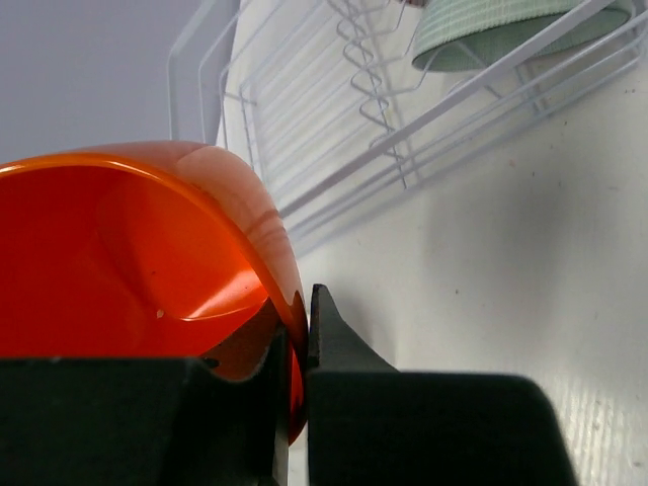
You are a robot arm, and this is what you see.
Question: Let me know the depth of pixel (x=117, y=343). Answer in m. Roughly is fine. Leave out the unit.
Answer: 0.17

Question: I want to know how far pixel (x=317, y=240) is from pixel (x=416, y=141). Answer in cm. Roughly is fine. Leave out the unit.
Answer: 14

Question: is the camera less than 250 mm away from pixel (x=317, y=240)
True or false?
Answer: False

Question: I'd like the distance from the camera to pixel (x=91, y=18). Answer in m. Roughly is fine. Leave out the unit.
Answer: 0.50

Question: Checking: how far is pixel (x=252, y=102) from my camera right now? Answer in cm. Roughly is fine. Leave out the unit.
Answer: 56

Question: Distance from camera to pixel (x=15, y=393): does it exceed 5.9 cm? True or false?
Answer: False

